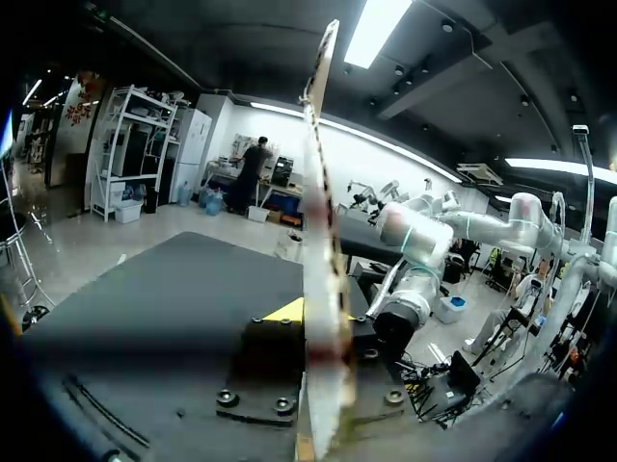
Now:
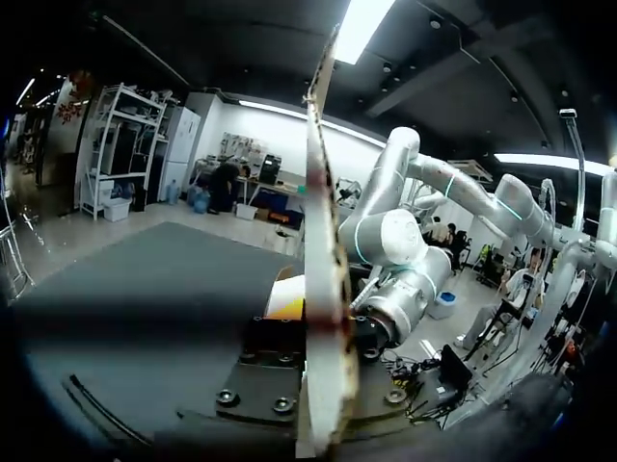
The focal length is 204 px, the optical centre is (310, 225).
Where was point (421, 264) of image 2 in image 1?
moved
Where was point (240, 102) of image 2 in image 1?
[252, 104]
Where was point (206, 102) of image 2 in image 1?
[218, 104]
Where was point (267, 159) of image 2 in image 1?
[279, 161]
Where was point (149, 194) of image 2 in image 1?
[161, 196]
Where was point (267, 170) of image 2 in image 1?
[279, 173]
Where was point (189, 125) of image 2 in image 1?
[200, 127]
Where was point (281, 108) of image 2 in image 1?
[292, 110]
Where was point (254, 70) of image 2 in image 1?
[265, 72]
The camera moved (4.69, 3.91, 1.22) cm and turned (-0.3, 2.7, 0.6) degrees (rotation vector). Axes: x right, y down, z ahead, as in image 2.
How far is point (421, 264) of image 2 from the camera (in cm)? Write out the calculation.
Same point in image 1: it moved, so can't triangulate
Depth by eye ≈ 32.0 cm
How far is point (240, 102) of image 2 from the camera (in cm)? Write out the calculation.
Same point in image 1: (252, 104)
Lens distortion: too large to triangulate
Depth by eye ≈ 409.3 cm
